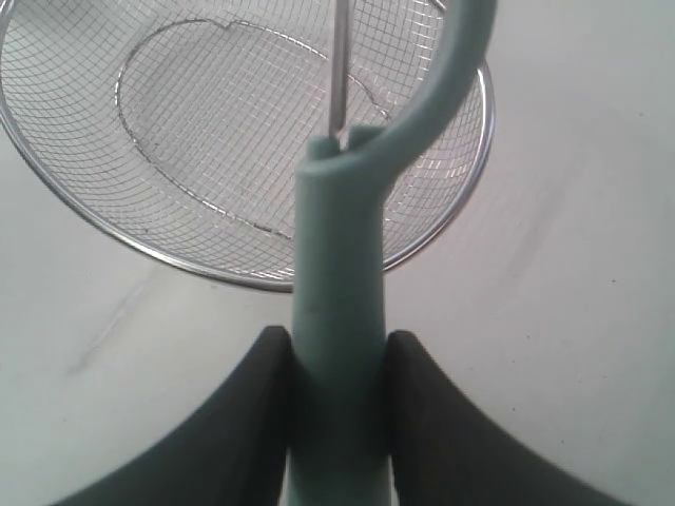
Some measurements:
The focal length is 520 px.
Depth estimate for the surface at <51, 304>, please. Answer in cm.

33.0

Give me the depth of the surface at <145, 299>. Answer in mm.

323

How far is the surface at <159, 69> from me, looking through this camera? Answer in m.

0.369

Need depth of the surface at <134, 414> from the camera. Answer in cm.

30.2

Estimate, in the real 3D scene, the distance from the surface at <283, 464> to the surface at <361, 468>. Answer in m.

0.016

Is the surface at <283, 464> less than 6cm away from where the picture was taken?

no

